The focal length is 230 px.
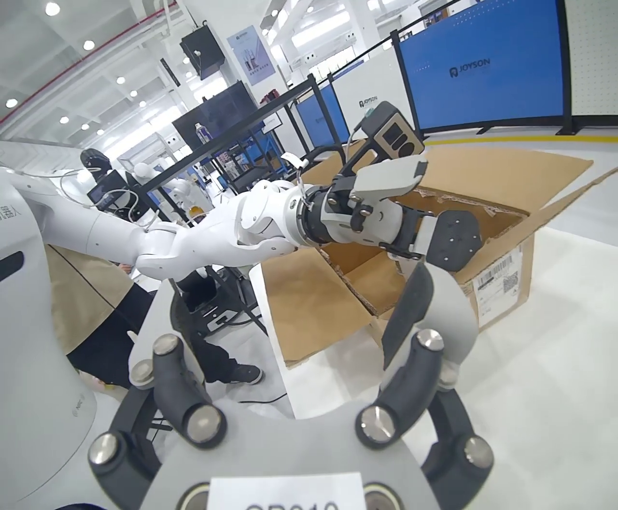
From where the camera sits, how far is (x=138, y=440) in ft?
0.222

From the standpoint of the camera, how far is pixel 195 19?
3.313 metres

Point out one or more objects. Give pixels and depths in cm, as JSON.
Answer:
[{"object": "box", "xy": [502, 280], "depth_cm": 30.8}]

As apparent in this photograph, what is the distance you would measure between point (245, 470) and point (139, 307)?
1033mm

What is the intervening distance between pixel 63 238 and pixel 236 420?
513 millimetres

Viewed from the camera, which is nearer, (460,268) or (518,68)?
(460,268)

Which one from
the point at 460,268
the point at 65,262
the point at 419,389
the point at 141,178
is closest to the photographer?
the point at 419,389

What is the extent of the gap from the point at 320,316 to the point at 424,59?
9.732ft

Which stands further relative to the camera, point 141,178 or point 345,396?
point 141,178

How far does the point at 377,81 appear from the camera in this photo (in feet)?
8.956

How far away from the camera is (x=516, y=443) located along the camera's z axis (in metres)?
0.250

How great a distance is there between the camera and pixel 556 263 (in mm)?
366

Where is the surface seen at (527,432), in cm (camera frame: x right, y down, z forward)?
(26.0, 20.5, 25.1)

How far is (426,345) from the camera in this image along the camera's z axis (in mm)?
73

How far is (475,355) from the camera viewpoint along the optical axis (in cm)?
33.9

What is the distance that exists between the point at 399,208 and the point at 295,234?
0.397 ft

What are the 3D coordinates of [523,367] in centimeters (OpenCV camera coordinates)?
(29.3, 14.9, 29.8)

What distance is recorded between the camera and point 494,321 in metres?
0.350
